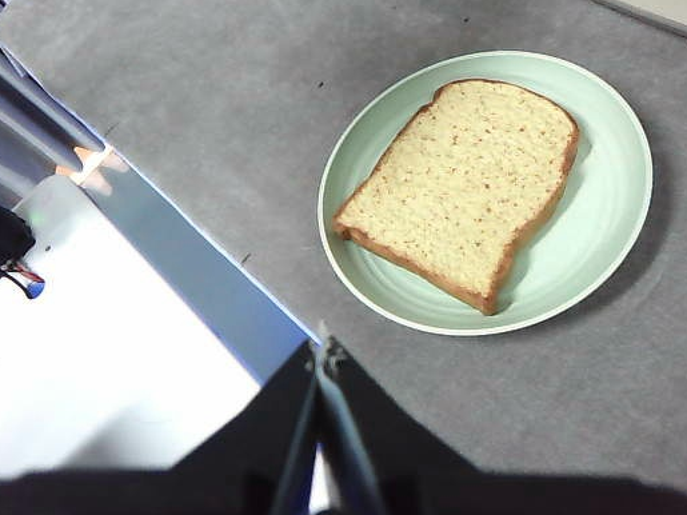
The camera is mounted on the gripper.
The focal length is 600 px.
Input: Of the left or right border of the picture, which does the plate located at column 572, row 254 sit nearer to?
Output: Right.
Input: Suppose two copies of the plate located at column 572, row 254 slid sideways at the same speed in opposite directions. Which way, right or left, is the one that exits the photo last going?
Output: Left.
